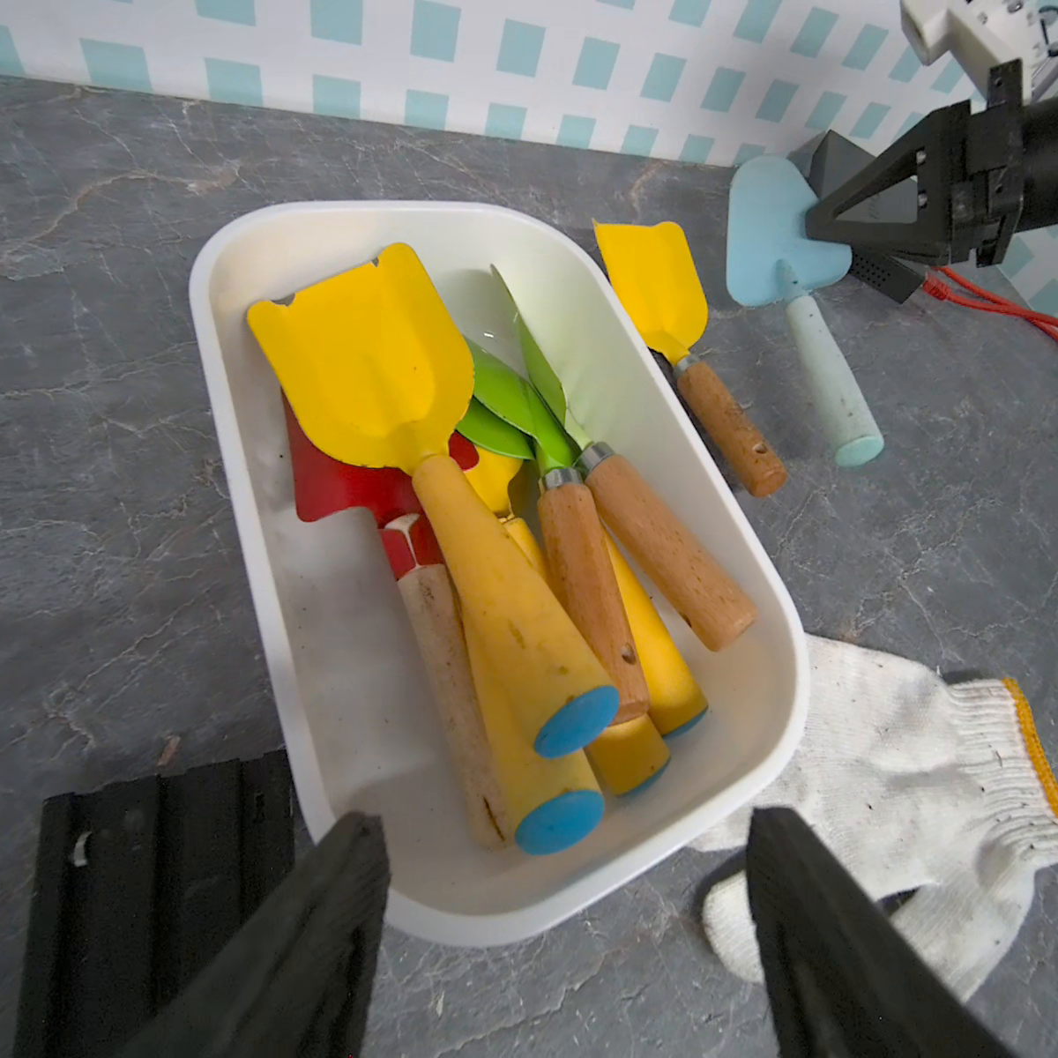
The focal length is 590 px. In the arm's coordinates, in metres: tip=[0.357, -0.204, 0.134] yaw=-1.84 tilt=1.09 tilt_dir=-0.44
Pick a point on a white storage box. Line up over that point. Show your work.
White storage box: pixel (346, 210)
Spot straight below the gripper: (475, 879)
Offset right in the picture ≈ -0.071 m
Offset up in the picture ≈ 0.212 m
Picture right, in the arm's axes = (cos(yaw), sin(yaw)) = (cos(-1.84), sin(-1.84)) = (-0.266, -0.964)
Picture up, in the arm's axes = (-sin(yaw), cos(yaw)) = (0.964, -0.266)
Move = offset right * picture right + offset up * picture up = -0.071 * (-0.266, -0.964) + 0.212 * (0.964, -0.266) = (0.223, 0.012) m
New position = tip + move = (0.357, -0.204) + (0.223, 0.012) = (0.580, -0.192) m
Length of the move = sqrt(0.223^2 + 0.012^2) = 0.223 m
Already lined up (within 0.02 m)? 0.223 >= 0.02, so no
